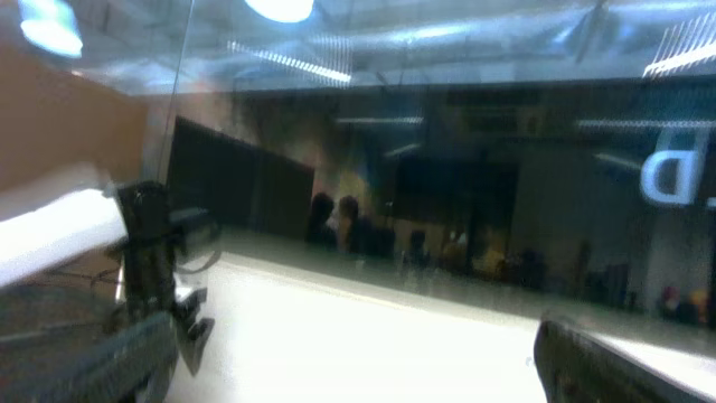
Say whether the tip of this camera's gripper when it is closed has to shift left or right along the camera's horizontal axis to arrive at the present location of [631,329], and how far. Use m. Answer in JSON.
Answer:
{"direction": "right", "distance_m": 0.448}

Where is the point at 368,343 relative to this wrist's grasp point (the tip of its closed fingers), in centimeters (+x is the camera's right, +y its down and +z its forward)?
(2.7, 23.8, 59.8)

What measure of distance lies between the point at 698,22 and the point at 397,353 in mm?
778

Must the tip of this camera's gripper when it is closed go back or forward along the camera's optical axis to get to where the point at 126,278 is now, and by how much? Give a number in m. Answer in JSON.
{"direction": "forward", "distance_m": 0.332}

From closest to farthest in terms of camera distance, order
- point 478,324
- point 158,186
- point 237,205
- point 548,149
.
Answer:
1. point 158,186
2. point 478,324
3. point 548,149
4. point 237,205

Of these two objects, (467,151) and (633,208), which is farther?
(467,151)

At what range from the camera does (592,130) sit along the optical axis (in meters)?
0.78

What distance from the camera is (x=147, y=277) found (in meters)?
0.43

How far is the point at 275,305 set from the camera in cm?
78.7

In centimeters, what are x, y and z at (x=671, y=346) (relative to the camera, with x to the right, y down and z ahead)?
(45.6, 21.0, 51.7)

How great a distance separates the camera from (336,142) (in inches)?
39.20

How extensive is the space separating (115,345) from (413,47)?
2.853 feet

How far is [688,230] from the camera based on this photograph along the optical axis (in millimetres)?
685

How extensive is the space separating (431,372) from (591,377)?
63.2 cm

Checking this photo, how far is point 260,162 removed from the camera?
3.425 ft

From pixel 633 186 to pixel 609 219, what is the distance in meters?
0.08

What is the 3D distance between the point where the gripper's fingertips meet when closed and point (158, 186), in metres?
0.41

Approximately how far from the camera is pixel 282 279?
79.2 cm

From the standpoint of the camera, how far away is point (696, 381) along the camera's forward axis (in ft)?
1.61

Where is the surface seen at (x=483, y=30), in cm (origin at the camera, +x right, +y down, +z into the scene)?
(27.0, -35.4, 75.6)

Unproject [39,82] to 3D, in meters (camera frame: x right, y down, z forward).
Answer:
(-0.754, -0.282, 0.860)

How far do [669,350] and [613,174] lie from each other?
0.38 meters

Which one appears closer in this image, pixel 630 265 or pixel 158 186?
pixel 158 186

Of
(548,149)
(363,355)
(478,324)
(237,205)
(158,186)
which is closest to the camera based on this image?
(158,186)

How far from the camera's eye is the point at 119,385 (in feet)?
0.23

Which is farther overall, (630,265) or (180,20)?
(180,20)

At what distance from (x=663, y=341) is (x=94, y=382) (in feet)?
2.32
